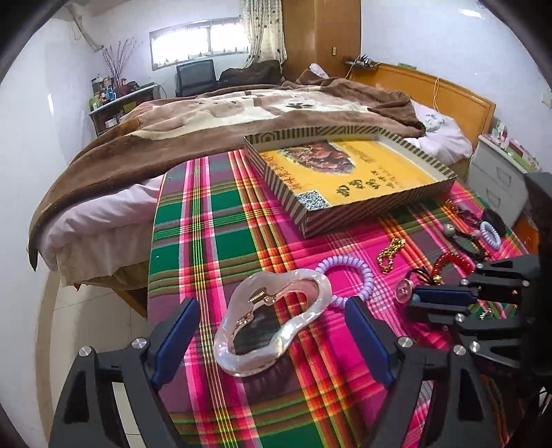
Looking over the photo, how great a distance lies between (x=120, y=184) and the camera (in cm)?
34.4

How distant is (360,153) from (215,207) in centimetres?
28.3

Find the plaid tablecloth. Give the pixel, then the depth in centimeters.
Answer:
[214,241], 21.2 centimeters

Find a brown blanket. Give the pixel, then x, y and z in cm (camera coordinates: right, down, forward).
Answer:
[207,131], at (-20.5, -34.1, 57.1)

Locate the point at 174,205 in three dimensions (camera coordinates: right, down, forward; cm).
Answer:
(-13.2, -4.7, 25.6)

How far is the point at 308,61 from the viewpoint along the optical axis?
1525mm

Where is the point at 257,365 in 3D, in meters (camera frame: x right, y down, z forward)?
(-0.009, 0.070, 0.106)

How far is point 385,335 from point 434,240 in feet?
0.67

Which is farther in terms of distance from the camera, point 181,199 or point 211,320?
point 181,199

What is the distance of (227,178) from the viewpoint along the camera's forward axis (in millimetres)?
298

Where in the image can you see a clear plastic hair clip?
(228, 345)

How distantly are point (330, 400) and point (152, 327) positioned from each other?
0.15m

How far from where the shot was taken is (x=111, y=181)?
0.34 m

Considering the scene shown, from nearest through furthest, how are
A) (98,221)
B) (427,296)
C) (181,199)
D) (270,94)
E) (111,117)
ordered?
(427,296) < (181,199) < (98,221) < (270,94) < (111,117)

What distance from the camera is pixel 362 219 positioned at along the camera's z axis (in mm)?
228

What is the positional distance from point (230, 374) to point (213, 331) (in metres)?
0.04

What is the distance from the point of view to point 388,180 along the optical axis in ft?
0.94

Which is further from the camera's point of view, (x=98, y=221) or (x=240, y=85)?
(x=240, y=85)

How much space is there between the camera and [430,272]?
0.577 ft

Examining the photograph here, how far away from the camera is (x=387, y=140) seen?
0.40m
